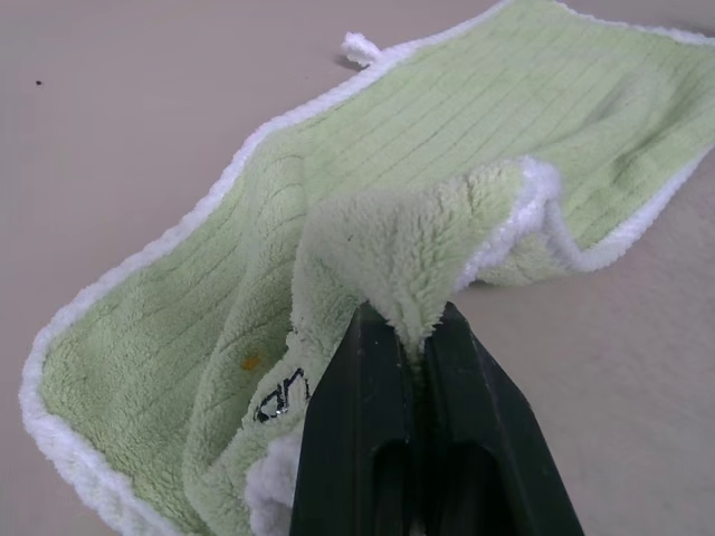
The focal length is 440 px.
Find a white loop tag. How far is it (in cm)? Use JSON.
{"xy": [361, 46], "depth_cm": 21.2}
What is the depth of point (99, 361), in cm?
11.8
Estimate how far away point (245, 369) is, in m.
0.115
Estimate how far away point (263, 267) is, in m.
0.132
